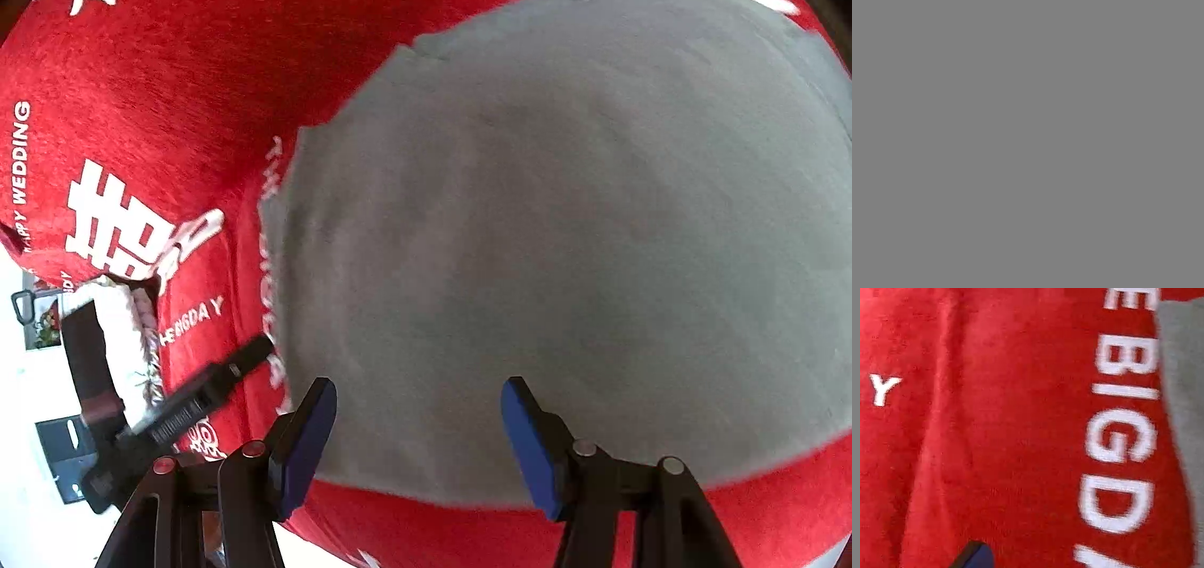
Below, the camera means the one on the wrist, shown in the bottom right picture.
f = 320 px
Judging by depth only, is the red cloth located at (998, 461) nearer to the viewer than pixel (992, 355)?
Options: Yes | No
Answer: Yes
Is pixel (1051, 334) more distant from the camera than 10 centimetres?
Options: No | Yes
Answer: Yes
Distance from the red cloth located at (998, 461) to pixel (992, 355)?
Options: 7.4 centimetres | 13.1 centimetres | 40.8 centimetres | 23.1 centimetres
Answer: 7.4 centimetres
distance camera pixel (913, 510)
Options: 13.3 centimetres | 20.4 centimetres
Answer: 20.4 centimetres
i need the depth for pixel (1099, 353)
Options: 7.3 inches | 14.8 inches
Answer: 7.3 inches
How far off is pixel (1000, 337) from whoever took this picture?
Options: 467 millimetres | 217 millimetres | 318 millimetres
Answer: 217 millimetres
